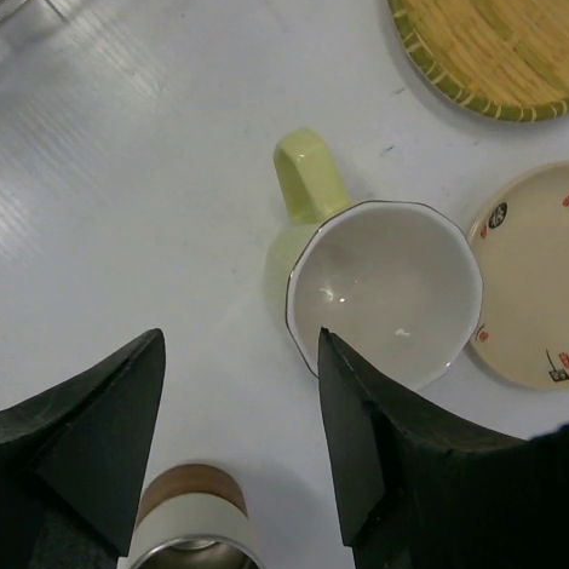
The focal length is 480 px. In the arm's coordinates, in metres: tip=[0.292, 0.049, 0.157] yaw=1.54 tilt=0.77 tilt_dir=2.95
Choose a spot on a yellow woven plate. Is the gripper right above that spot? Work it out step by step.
Yellow woven plate: at (515, 57)
Going straight down, the gripper lands at: (215, 283)
Gap right in the picture ≈ 0.187 m
Gap up in the picture ≈ 0.140 m
Picture right, in the arm's axes = (cos(yaw), sin(yaw)) = (cos(1.54), sin(1.54)) = (0.031, 1.000)
Picture up, in the arm's axes = (-sin(yaw), cos(yaw)) = (-1.000, 0.031)
Move = gap right * picture right + gap up * picture up = 0.187 * (0.031, 1.000) + 0.140 * (-1.000, 0.031) = (-0.134, 0.191) m
Goal = tip + move = (0.292, 0.049) + (-0.134, 0.191) = (0.158, 0.240) m
Distance to move = sqrt((-0.134)^2 + 0.191^2) = 0.233 m
Lined up (within 0.02 m)? 0.233 >= 0.02, so no
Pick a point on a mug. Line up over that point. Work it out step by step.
Mug: at (194, 529)
Going straight down, the gripper lands at: (215, 283)
Gap right in the picture ≈ -0.016 m
Gap up in the picture ≈ -0.112 m
Picture right, in the arm's axes = (cos(yaw), sin(yaw)) = (cos(1.54), sin(1.54)) = (0.031, 1.000)
Picture up, in the arm's axes = (-sin(yaw), cos(yaw)) = (-1.000, 0.031)
Move = gap right * picture right + gap up * picture up = -0.016 * (0.031, 1.000) + (-0.112) * (-1.000, 0.031) = (0.112, -0.019) m
Goal = tip + move = (0.292, 0.049) + (0.112, -0.019) = (0.404, 0.030) m
Distance to move = sqrt(0.112^2 + (-0.019)^2) = 0.114 m
Lined up to begin with (within 0.02 m)? 0.114 >= 0.02, so no
